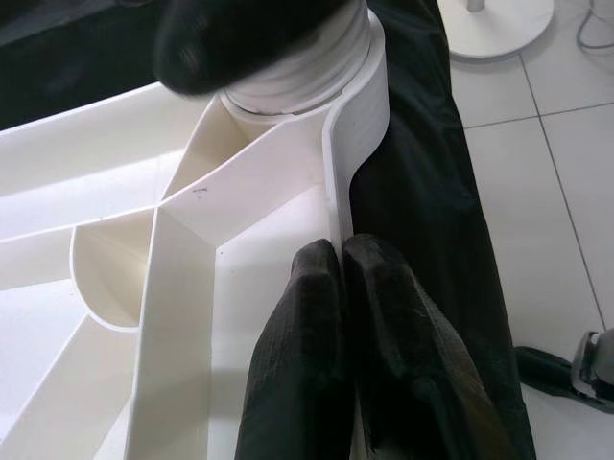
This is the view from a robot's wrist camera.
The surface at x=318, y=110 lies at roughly 11 centimetres from the camera.
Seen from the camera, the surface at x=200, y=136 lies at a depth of 14 centimetres.
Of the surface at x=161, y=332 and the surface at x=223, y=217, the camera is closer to the surface at x=161, y=332.
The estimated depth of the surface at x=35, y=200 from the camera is 20 centimetres.
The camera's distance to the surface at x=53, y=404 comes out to 12 centimetres.
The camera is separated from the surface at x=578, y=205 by 77 centimetres.
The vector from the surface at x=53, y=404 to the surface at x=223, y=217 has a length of 8 centimetres.
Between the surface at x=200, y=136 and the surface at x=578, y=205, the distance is 85 centimetres.
